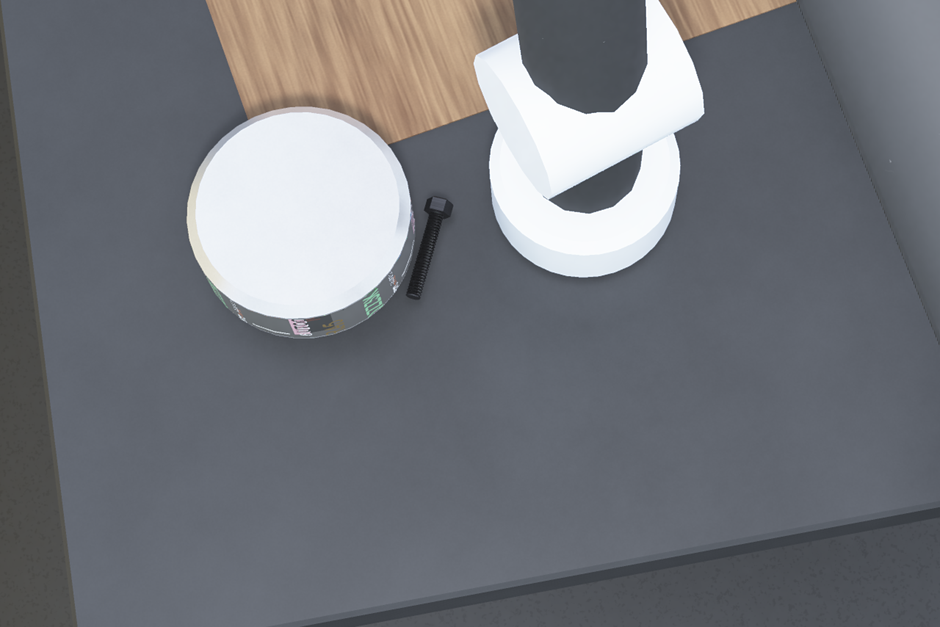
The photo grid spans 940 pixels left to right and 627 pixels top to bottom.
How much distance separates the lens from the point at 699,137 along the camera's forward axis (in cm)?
78.3

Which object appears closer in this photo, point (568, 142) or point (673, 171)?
point (568, 142)

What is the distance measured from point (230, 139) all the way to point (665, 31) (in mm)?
186

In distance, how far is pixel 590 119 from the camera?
25.71 inches

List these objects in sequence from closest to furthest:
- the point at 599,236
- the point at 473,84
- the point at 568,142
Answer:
the point at 568,142 < the point at 599,236 < the point at 473,84

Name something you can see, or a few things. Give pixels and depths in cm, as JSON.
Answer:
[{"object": "can", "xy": [302, 222], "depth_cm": 74.2}]

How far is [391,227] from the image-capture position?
2.427 ft

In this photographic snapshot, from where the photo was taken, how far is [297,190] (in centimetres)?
74.5

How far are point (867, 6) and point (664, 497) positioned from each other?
40.5 cm

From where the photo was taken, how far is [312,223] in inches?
29.18

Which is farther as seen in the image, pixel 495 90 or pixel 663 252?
pixel 663 252

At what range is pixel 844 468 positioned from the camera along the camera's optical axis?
0.74 meters

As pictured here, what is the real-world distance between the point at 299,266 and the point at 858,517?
9.00 inches

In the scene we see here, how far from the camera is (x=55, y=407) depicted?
762mm

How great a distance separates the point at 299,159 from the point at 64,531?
167 millimetres

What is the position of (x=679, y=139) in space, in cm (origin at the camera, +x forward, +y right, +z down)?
(78.4, 8.3, -6.9)

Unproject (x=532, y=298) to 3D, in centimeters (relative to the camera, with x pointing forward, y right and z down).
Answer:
(76.7, 2.4, -0.6)

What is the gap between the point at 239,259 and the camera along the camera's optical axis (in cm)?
73.8
